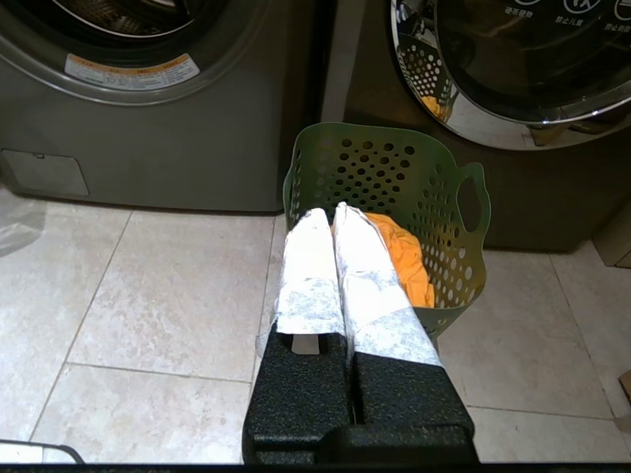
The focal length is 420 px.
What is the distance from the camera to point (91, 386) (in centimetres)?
71.3

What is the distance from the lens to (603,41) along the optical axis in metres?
0.67

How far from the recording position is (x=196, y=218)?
1.00 meters

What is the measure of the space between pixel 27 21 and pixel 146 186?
1.195ft

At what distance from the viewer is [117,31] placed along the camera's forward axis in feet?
2.50

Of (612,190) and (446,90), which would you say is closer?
(446,90)

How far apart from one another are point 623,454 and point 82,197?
1193 mm

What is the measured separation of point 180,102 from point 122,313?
0.42 metres

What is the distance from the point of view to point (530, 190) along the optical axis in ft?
2.94

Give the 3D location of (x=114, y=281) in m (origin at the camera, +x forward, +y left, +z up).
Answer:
(0.858, 0.417, -0.092)

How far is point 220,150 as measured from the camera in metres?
0.87

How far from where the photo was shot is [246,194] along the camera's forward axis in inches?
38.03

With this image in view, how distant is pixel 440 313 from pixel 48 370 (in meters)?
0.67

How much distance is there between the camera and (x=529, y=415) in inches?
31.11

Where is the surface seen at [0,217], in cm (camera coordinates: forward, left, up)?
(92.6, 71.5, 4.4)

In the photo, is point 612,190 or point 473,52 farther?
point 612,190

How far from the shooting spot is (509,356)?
0.86 m

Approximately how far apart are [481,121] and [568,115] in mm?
145

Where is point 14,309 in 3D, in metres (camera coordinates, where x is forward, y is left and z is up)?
(0.787, 0.580, -0.140)

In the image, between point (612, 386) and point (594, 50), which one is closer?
point (594, 50)

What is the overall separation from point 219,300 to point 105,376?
9.76 inches
